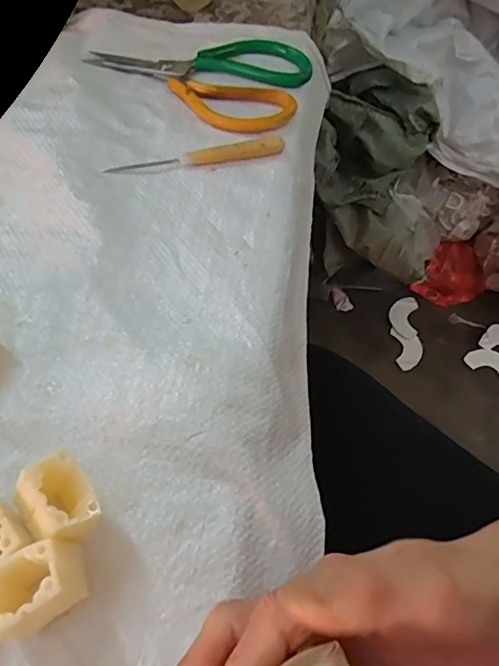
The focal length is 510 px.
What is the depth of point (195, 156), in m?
0.38
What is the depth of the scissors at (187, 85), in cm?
44.4
